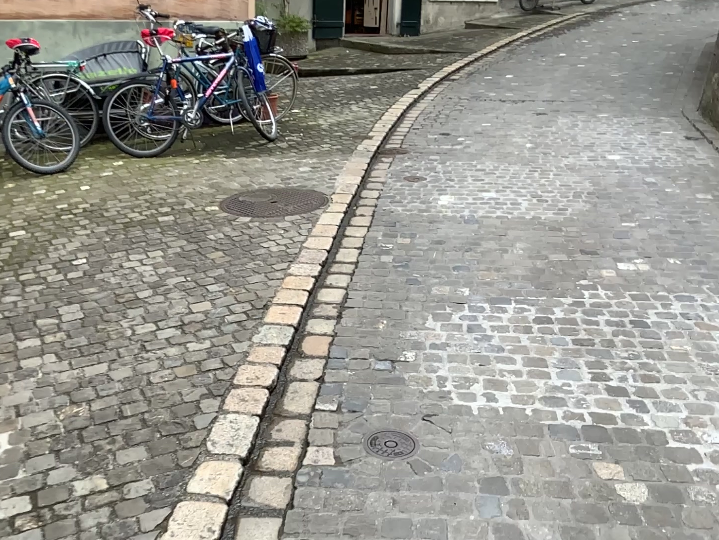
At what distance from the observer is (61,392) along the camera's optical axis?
292cm

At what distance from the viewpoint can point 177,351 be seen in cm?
321

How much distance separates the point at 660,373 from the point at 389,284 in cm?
138

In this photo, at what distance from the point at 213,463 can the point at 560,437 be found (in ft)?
3.80

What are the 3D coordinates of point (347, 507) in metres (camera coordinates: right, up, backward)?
(-0.03, -0.70, -2.32)

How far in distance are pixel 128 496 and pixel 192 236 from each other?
2554mm

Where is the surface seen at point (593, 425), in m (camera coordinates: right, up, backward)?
(0.80, -0.54, -2.76)

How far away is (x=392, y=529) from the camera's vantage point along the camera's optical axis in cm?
223

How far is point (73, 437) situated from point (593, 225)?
11.1ft

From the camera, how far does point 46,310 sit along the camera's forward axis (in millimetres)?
3701

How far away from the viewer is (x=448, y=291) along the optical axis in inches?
154

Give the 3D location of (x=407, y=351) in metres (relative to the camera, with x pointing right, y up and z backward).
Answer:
(0.20, -0.34, -3.31)

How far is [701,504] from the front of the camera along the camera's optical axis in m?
2.37

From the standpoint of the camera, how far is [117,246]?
452 cm

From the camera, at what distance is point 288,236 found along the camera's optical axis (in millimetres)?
4645

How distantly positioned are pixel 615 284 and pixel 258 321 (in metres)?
1.79

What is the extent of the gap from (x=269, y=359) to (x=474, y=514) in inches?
46.3

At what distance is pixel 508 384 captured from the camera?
3.04 m
